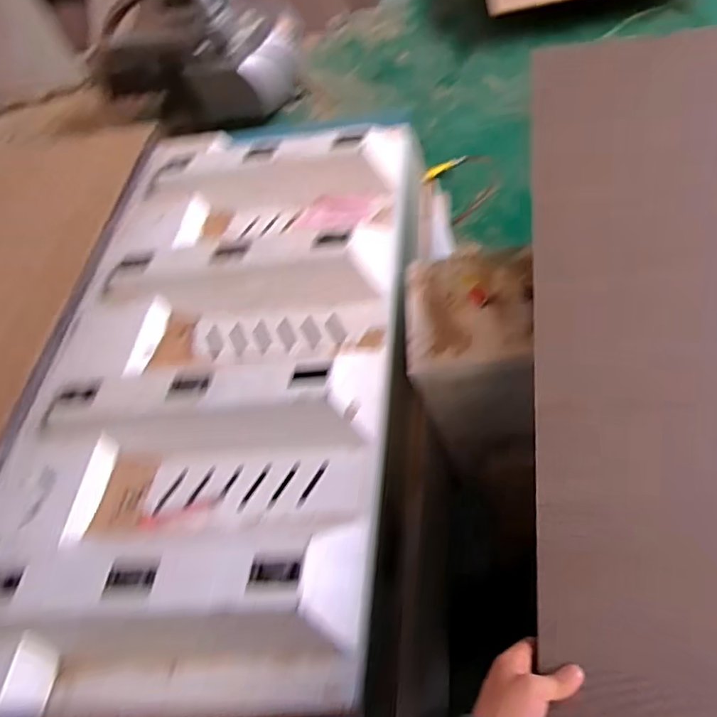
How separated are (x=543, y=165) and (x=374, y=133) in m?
0.387

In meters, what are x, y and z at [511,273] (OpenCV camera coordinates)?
(0.292, -0.165, 0.987)

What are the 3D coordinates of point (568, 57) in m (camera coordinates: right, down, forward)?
(0.382, -0.552, 0.915)

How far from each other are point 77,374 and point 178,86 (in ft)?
6.457

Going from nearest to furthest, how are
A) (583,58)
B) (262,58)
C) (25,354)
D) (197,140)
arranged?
(583,58)
(25,354)
(197,140)
(262,58)

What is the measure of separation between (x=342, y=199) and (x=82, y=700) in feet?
3.143

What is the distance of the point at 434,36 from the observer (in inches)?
98.06

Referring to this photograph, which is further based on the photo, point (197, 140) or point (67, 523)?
point (197, 140)

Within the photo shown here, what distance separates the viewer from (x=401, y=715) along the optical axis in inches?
36.34

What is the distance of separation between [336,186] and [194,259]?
33.5 centimetres

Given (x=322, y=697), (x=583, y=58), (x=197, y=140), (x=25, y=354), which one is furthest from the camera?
(x=197, y=140)

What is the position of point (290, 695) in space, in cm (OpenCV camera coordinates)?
(-8.0, 45.0, 80.3)

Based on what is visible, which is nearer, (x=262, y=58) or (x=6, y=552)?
(x=6, y=552)

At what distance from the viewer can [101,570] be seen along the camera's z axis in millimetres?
939

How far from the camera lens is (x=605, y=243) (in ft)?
3.291

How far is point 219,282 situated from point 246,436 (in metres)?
0.345

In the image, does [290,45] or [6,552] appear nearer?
[6,552]

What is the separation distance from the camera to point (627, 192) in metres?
0.961

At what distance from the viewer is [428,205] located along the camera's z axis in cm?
151.0

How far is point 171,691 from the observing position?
851 millimetres

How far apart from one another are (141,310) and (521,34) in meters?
2.250

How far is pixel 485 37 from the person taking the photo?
95.71 inches

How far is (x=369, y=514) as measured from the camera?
2.829 feet
